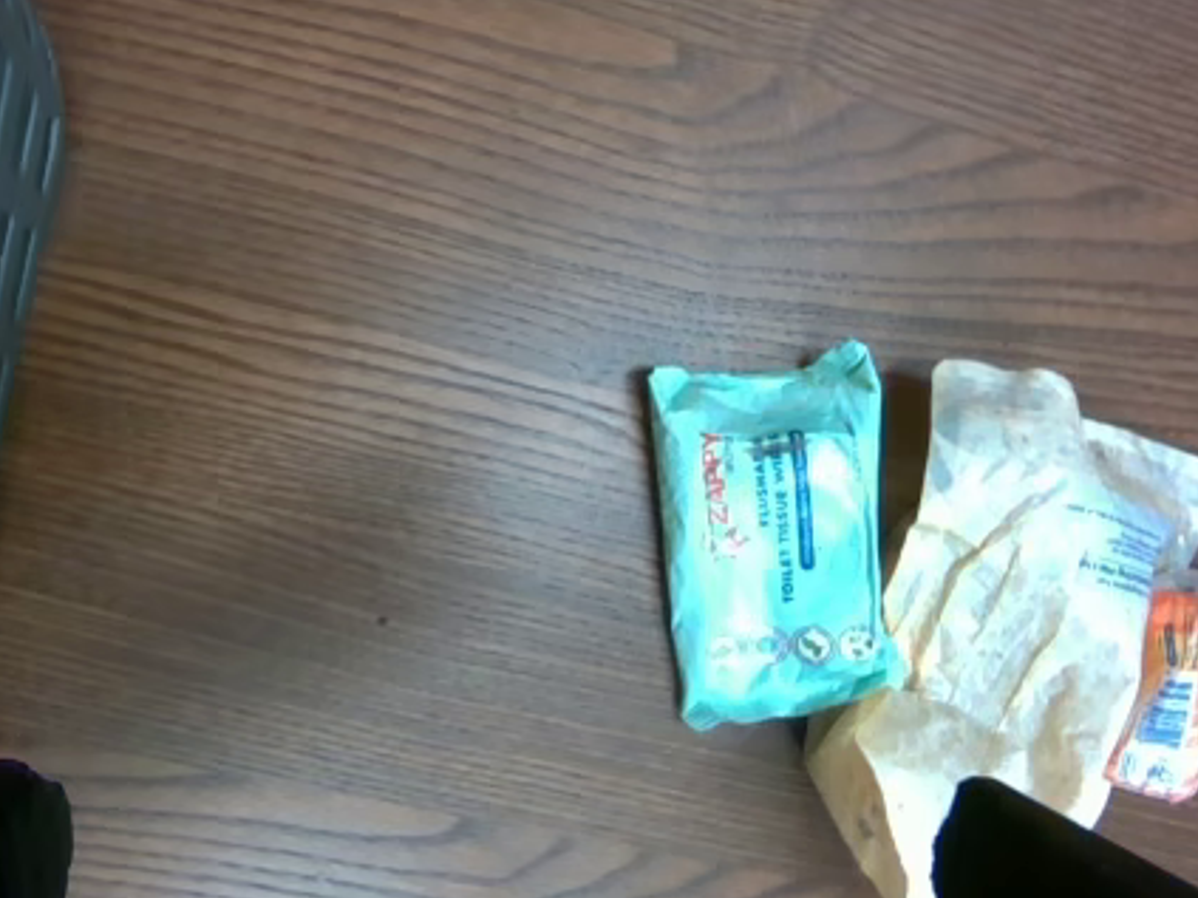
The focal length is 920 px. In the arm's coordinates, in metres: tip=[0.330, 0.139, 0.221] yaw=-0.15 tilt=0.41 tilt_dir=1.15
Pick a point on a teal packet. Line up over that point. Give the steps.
Teal packet: pixel (763, 437)
Spot straight below the gripper: (416, 546)
Gap right in the picture ≈ 0.113 m
Gap up in the picture ≈ 0.039 m
Picture right, in the arm's axes = (cos(yaw), sin(yaw)) = (cos(-0.15), sin(-0.15)) = (0.989, -0.149)
Picture up, in the arm's axes = (-sin(yaw), cos(yaw)) = (0.149, 0.989)
Move = gap right × picture right + gap up × picture up = 0.113 × (0.989, -0.149) + 0.039 × (0.149, 0.989) = (0.118, 0.022) m
New position = tip + move = (0.330, 0.139) + (0.118, 0.022) = (0.448, 0.161) m
Length of the move = √(0.118² + 0.022²) = 0.120 m
Lined up already (within 0.02 m)? 0.120 ≥ 0.02, so no
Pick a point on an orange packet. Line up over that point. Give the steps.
Orange packet: pixel (1165, 760)
Spot straight below the gripper: (416, 546)
Gap right in the picture ≈ 0.255 m
Gap up in the picture ≈ -0.070 m
Picture right, in the arm's axes = (cos(yaw), sin(yaw)) = (cos(-0.15), sin(-0.15)) = (0.989, -0.149)
Picture up, in the arm's axes = (-sin(yaw), cos(yaw)) = (0.149, 0.989)
Move = gap right × picture right + gap up × picture up = 0.255 × (0.989, -0.149) + (-0.070) × (0.149, 0.989) = (0.242, -0.107) m
New position = tip + move = (0.330, 0.139) + (0.242, -0.107) = (0.572, 0.032) m
Length of the move = √(0.242² + (-0.107)²) = 0.265 m
Lined up already (within 0.02 m)? 0.265 ≥ 0.02, so no
